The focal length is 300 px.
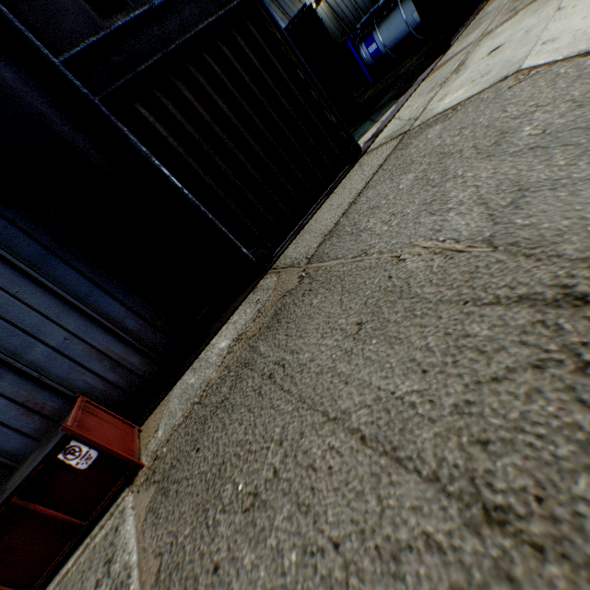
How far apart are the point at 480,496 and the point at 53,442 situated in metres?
5.00

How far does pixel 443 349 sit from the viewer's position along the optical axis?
2.32 metres

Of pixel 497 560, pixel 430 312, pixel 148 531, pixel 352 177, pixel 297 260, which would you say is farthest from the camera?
pixel 352 177

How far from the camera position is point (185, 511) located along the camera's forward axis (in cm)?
307

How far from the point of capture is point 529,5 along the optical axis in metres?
7.28

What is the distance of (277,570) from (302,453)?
77 cm

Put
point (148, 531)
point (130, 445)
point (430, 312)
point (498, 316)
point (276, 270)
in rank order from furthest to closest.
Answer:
point (276, 270) > point (130, 445) > point (148, 531) > point (430, 312) > point (498, 316)

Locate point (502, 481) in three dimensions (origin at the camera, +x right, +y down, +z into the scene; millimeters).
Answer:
(1090, 979, 1547)

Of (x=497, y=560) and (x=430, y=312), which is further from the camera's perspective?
(x=430, y=312)

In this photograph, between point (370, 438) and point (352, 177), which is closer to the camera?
point (370, 438)

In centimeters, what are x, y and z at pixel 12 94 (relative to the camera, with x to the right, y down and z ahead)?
(-493, -350, 515)

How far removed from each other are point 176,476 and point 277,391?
5.55 feet

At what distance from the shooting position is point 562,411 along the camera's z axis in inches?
62.1

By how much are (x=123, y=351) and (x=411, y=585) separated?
571cm

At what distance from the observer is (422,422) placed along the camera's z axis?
2039 millimetres

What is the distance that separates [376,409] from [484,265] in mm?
1583

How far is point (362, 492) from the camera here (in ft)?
6.53

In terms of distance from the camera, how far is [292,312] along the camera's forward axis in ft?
14.8

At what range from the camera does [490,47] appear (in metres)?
7.04

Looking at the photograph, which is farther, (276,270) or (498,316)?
(276,270)

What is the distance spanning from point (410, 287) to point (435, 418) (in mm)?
1452

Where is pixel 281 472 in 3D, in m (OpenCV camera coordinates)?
(-0.12, 1.55, 2.57)

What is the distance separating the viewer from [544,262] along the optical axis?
7.38 feet
